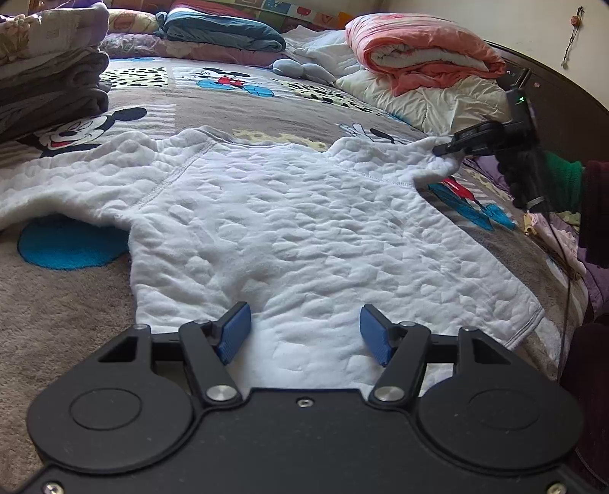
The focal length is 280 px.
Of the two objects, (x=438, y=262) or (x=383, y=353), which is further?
(x=438, y=262)

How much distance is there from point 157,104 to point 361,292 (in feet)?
1.405

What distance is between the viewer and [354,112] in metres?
0.688

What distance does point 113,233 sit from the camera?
0.523 ft

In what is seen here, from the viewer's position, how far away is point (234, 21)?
0.946 metres

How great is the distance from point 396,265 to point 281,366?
0.126m

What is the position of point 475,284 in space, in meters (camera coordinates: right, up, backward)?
(0.141, -0.033, -0.203)

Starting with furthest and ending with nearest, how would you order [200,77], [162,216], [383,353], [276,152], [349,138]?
[200,77]
[349,138]
[276,152]
[162,216]
[383,353]

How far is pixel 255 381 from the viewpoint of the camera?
0.116m

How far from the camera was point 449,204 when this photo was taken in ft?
1.291

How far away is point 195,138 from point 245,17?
4.830ft

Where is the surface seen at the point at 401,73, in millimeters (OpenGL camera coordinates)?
(339, 610, -834)

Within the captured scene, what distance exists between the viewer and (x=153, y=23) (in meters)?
0.791

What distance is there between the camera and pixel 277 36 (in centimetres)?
104.4

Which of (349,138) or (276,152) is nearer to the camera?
(276,152)

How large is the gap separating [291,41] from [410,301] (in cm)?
144.9

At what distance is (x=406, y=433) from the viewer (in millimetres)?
47

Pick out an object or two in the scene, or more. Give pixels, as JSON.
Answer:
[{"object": "bed", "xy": [56, 341]}]
